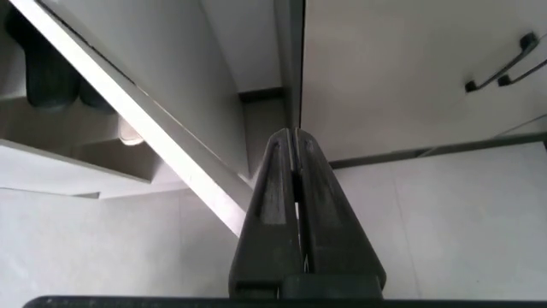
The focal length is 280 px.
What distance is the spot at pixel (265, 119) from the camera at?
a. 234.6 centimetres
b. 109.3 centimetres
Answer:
b.
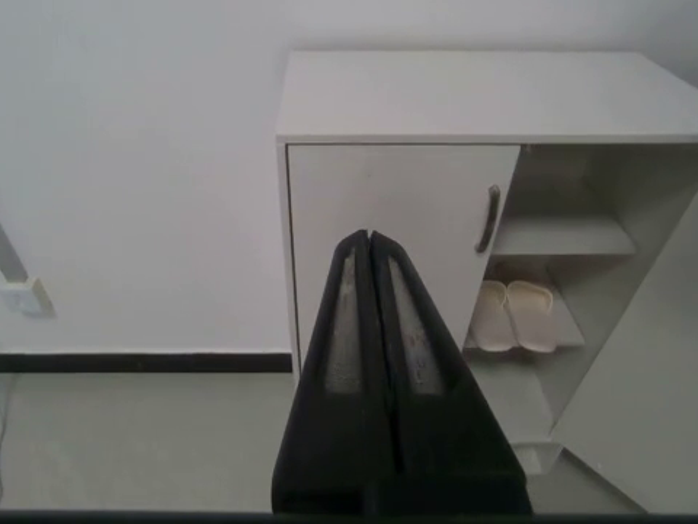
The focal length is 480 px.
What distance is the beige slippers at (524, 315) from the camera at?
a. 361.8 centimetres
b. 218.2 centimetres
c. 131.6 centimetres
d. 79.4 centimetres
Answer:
d.
